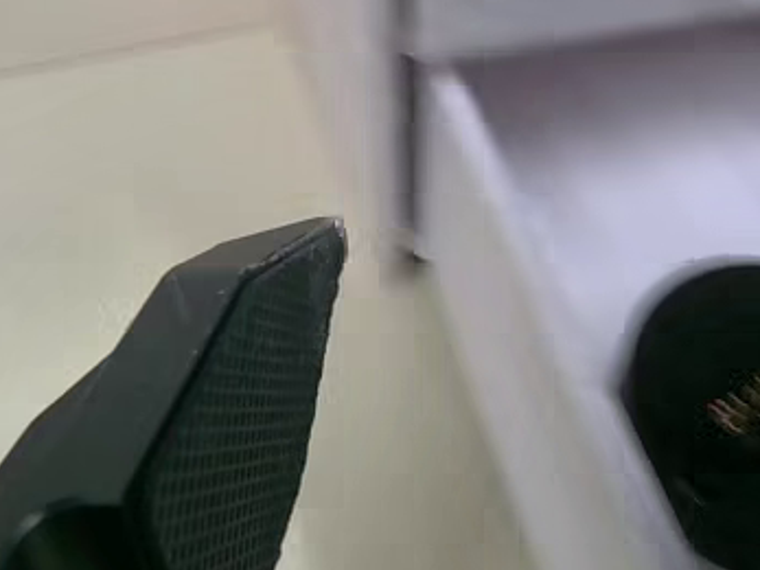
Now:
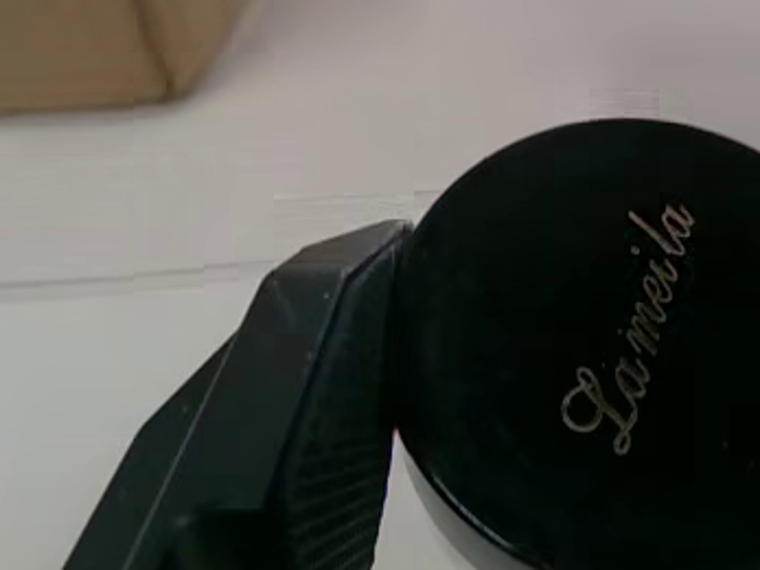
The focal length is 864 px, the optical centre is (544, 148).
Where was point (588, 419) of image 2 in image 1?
moved
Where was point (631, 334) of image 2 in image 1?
moved
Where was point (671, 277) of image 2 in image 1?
moved
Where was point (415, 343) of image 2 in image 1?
on the gripper
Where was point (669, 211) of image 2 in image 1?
moved
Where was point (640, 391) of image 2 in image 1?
moved
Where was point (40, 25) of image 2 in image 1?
out of view
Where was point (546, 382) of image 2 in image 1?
moved
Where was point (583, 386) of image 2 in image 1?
moved
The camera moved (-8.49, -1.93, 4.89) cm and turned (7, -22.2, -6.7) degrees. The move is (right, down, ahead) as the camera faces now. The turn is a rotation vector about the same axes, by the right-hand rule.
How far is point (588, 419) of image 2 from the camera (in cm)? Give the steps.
Match in image 1: it moved, so can't triangulate
Depth ≈ 7.5 cm
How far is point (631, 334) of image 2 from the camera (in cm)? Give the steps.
Match in image 1: it moved, so can't triangulate
Depth ≈ 7.9 cm
